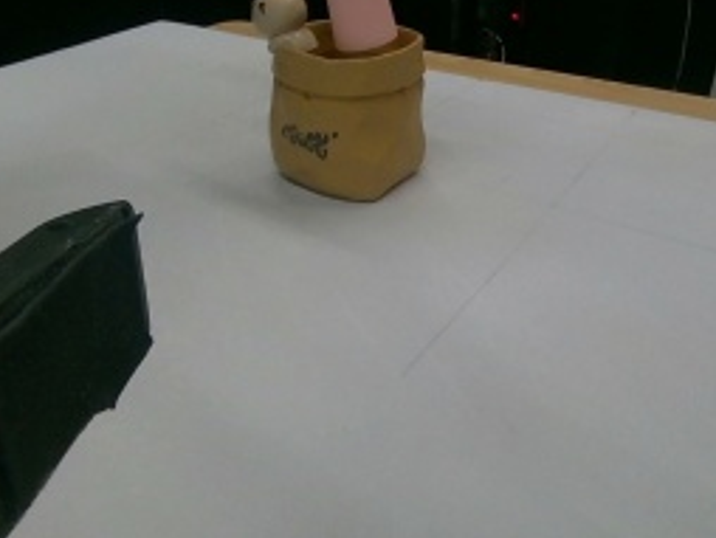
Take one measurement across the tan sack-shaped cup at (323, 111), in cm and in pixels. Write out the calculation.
Physical size ≈ 7.7 cm
Edge pixels: (272, 111), (418, 111)
Size in pixels = 418 - 272 = 146 px
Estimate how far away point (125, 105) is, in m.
0.45
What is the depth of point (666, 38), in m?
1.60
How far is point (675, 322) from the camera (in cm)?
23.3
